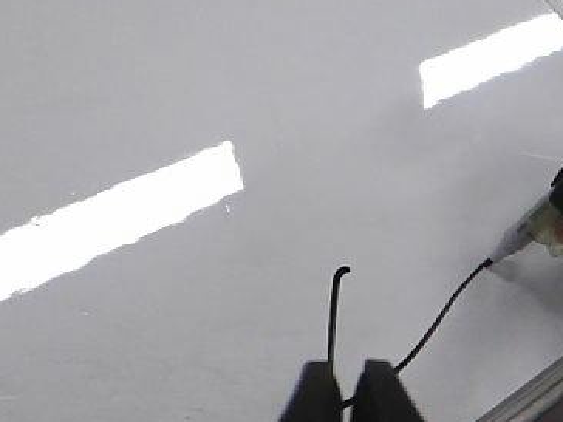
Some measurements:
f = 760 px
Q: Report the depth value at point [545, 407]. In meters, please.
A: about 0.443 m
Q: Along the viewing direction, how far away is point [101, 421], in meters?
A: about 0.371 m
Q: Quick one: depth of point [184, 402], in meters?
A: about 0.386 m
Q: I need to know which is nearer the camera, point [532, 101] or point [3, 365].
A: point [3, 365]
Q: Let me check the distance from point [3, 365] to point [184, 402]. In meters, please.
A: about 0.085 m
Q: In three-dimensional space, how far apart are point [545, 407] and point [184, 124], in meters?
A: about 0.275 m
